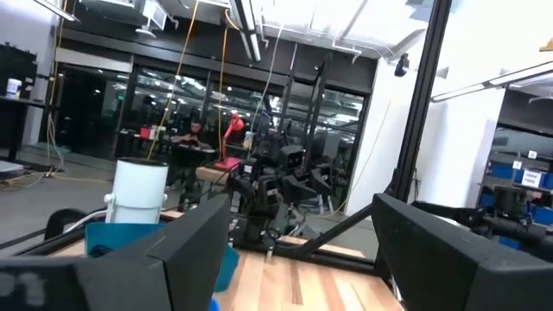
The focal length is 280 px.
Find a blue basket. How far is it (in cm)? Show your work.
Position in the image: (223, 286)
Edges: (221, 291), (233, 250)
Span in the image = √((233 − 221)² + (291 − 250)²) = 43 px
Physical span ≈ 7.8 cm
Distance from the camera = focal length × physical span ÷ span in the image = 280 × 7.8 ÷ 43 = 50.8 cm
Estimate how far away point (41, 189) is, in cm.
323.1
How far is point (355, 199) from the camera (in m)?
4.815
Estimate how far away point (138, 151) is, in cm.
436.4
